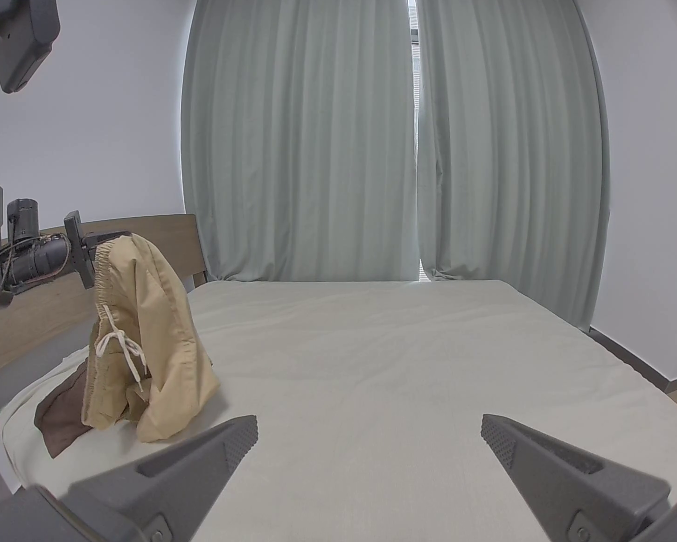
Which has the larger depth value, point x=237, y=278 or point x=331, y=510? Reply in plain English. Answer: Comparing point x=331, y=510 and point x=237, y=278, the more distant object is point x=237, y=278.
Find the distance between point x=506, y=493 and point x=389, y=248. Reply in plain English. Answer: Point x=506, y=493 and point x=389, y=248 are 4.3 ft apart.
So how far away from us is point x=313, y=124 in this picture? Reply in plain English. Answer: From where the picture was taken, point x=313, y=124 is about 4.3 ft away.
